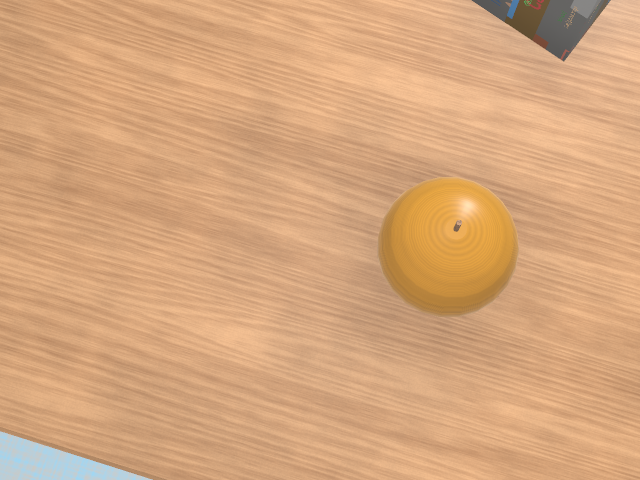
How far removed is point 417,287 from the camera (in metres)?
0.44

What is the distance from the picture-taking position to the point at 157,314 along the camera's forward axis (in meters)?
0.49

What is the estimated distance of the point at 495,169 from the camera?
0.51 m

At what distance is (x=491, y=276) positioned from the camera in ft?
1.44

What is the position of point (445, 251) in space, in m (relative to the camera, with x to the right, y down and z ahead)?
(0.056, 0.005, 0.432)

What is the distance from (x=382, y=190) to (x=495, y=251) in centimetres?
8.7

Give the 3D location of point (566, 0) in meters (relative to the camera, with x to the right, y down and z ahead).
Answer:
(0.120, -0.117, 0.475)

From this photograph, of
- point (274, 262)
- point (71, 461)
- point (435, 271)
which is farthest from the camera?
point (71, 461)

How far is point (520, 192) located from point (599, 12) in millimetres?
107

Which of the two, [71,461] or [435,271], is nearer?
[435,271]

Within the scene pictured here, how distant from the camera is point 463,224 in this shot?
0.43 metres

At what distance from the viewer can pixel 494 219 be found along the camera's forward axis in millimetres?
440

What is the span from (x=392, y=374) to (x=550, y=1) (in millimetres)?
201

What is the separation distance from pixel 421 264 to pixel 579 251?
0.10 metres

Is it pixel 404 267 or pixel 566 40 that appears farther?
pixel 566 40

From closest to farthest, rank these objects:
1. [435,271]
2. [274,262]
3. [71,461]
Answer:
[435,271], [274,262], [71,461]

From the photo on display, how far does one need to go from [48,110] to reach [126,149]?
4.8cm

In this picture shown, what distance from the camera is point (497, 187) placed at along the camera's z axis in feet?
1.65

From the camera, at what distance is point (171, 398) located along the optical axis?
1.556 feet

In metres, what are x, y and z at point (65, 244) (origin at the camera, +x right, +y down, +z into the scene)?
(-0.129, 0.002, 0.495)

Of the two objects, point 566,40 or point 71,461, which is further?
point 71,461

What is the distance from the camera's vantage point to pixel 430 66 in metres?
0.52
